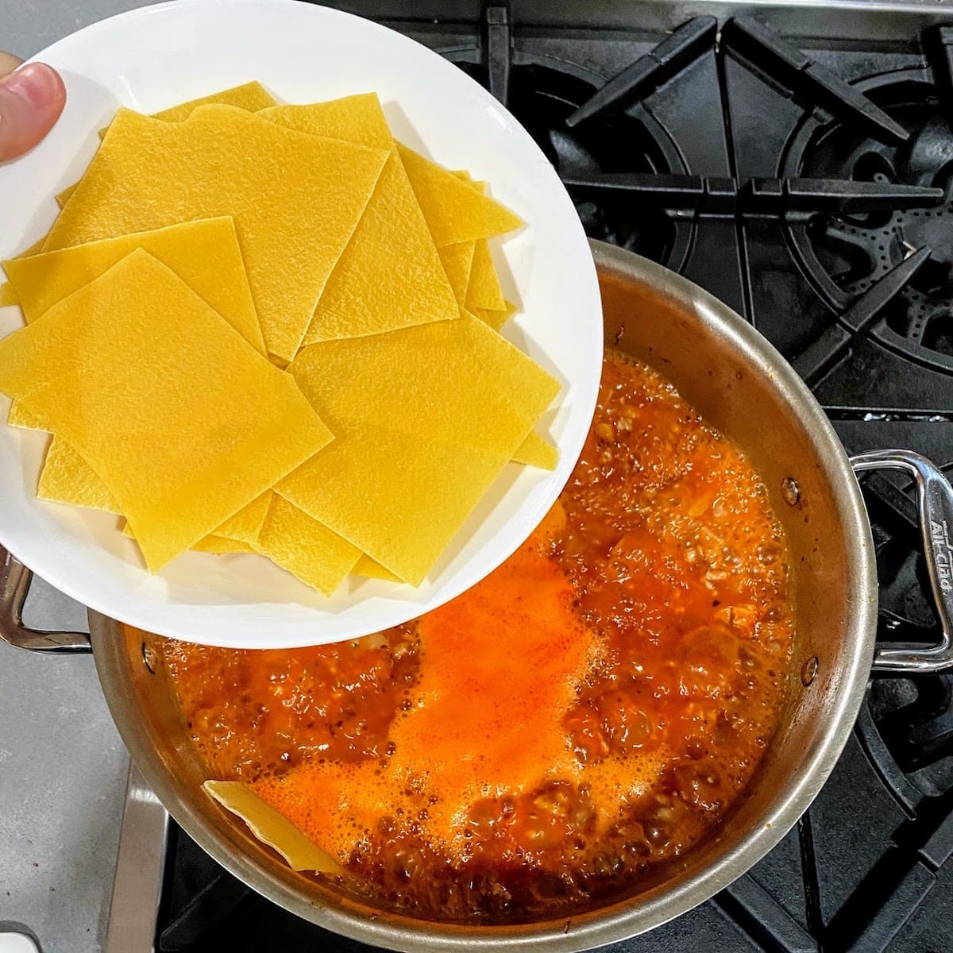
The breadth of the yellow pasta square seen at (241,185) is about 9 cm.
